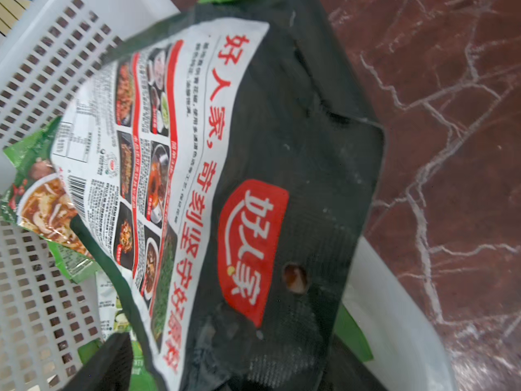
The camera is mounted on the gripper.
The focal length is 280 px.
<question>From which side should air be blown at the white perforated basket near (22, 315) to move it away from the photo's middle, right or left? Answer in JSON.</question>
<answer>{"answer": "right"}</answer>
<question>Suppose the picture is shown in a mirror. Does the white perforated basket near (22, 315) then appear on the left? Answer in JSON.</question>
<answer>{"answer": "no"}</answer>
